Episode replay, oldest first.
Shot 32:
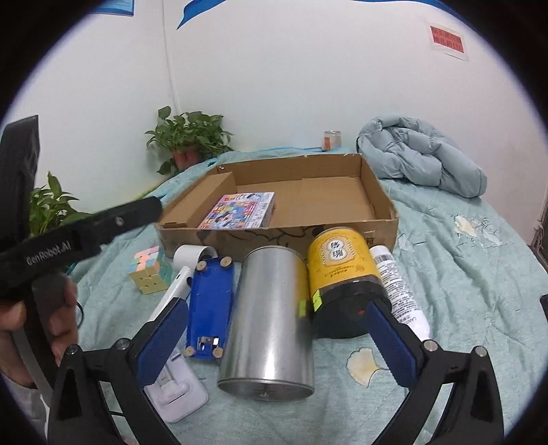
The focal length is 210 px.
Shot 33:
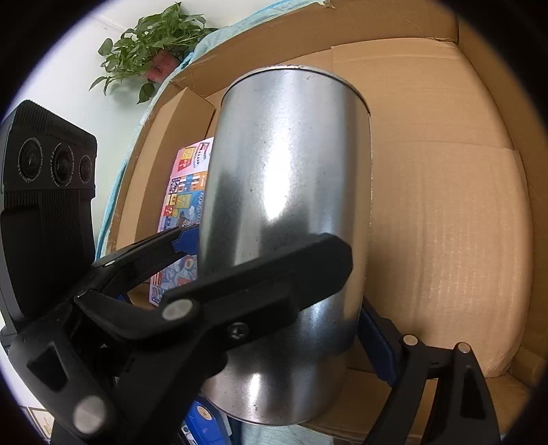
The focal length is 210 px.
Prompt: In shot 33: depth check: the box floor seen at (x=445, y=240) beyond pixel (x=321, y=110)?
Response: yes

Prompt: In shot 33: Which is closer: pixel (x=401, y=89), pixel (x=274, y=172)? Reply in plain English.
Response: Pixel (x=274, y=172), by the look of it.

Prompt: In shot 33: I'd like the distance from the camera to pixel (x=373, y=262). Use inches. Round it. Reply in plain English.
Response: Around 5 inches.

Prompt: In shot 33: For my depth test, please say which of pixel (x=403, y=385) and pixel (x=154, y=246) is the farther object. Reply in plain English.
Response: Farther: pixel (x=154, y=246)

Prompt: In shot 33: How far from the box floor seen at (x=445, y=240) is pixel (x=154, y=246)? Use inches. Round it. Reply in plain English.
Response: Just about 7 inches.

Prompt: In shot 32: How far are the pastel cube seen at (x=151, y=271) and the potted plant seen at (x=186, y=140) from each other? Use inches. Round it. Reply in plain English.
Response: Estimated: 30 inches.

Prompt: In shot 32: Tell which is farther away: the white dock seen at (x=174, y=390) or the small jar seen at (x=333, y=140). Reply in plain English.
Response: It would be the small jar.

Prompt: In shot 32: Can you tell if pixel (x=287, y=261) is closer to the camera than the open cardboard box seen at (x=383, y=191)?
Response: yes

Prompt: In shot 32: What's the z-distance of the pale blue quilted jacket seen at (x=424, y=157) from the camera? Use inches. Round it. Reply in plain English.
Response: Its depth is about 19 inches.

